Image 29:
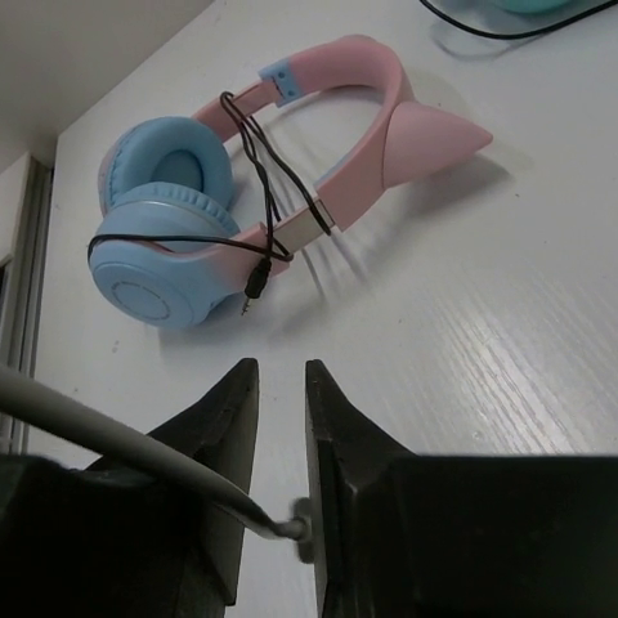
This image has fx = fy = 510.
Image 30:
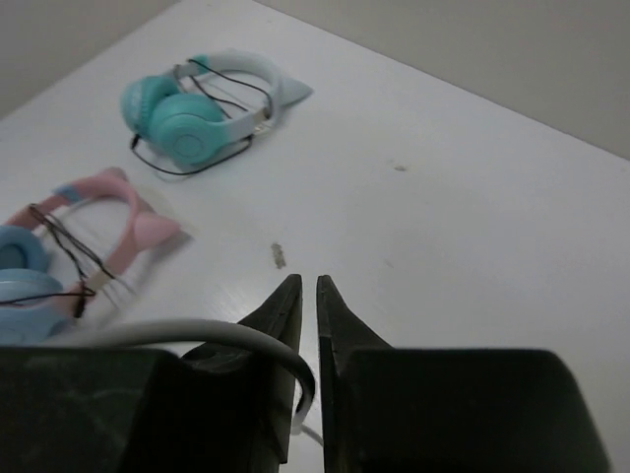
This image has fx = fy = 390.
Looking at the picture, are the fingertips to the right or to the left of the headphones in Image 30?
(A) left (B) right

B

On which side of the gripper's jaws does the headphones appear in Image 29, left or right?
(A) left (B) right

A

